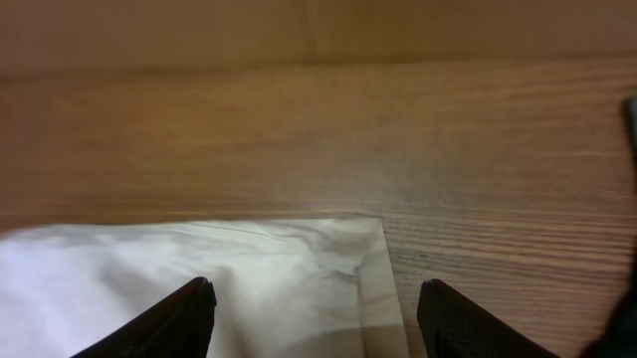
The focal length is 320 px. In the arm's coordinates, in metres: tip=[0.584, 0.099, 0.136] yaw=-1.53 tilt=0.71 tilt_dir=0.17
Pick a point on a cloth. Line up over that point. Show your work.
Cloth: at (297, 272)
Where the gripper would land: (338, 280)
Error right in the image ~ -0.031 m
Error up in the image ~ 0.004 m
Image right, in the arm's axes = (cos(yaw), sin(yaw)) = (cos(-1.53), sin(-1.53)) = (0.041, -0.999)
Image up, in the arm's axes = (-sin(yaw), cos(yaw)) = (0.999, 0.041)
Move = error right * image right + error up * image up = -0.031 * (0.041, -0.999) + 0.004 * (0.999, 0.041) = (0.003, 0.031) m
New position = tip + move = (0.584, 0.099) + (0.003, 0.031) = (0.587, 0.130) m
Distance to move = sqrt(0.003**2 + 0.031**2) = 0.031 m
Already lined up (within 0.02 m)? 0.031 >= 0.02, so no
